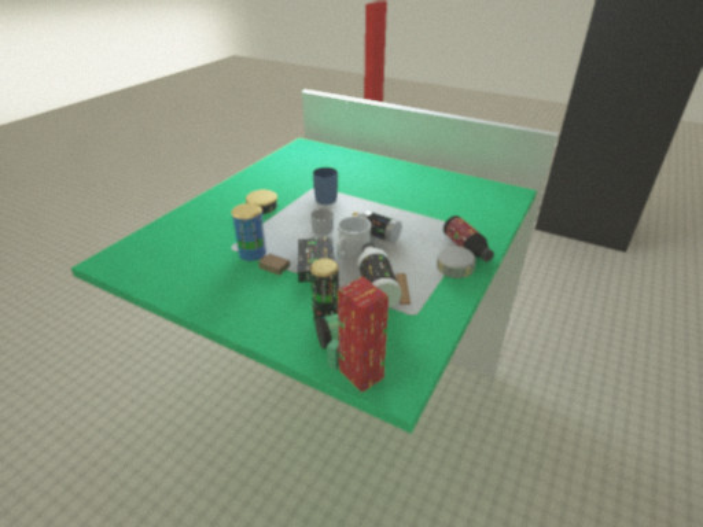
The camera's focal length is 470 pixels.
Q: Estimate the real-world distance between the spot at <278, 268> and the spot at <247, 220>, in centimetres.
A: About 12 cm
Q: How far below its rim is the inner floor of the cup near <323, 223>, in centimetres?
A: About 4 cm
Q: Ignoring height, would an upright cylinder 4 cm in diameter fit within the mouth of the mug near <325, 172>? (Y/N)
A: Y
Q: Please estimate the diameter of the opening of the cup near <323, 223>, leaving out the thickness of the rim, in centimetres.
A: About 6 cm
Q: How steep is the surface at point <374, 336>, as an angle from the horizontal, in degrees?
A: About 90 deg
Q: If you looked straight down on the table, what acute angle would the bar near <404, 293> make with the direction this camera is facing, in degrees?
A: About 1 deg
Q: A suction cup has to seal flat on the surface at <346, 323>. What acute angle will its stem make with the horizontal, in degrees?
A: About 0 deg
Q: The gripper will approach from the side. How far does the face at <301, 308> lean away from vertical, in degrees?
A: About 90 deg
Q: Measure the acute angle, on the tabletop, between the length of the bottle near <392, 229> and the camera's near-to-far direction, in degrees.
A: About 55 deg
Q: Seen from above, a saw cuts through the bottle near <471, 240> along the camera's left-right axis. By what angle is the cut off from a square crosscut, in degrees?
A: About 24 deg
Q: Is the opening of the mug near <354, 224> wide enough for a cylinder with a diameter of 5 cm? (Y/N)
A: Y
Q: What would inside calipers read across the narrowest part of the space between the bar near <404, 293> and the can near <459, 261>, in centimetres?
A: About 8 cm
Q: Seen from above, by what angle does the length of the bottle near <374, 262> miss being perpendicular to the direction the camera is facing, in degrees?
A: About 81 deg
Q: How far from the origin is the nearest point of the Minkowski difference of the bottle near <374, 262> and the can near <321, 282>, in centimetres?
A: About 6 cm
